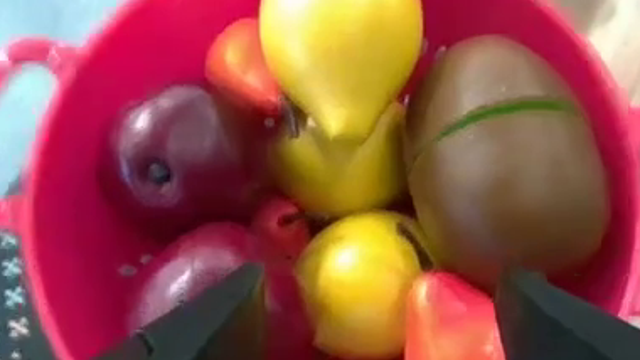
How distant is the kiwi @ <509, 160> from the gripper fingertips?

About 1.8 in.

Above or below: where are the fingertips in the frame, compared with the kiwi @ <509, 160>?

Below.

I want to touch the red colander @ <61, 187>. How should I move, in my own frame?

Left: 3.1 in, up: 0.5 in, forward: 1.3 in.

